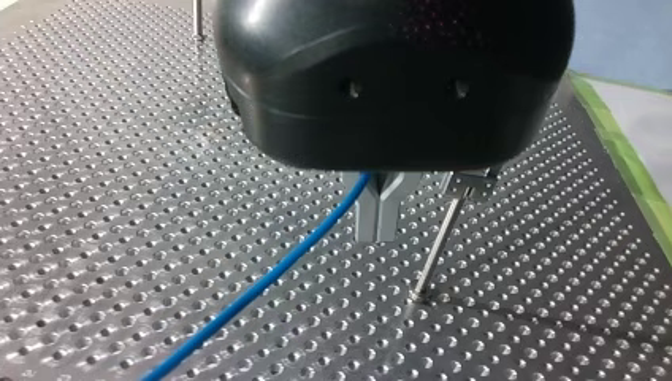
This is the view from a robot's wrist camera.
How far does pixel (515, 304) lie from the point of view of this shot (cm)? 38.5 cm
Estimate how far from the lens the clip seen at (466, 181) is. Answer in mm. 294 mm
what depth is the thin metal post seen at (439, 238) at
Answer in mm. 334 mm
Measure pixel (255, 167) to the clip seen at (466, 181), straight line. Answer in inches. 9.3 in
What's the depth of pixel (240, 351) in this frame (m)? 0.313 m
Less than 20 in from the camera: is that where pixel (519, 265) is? yes
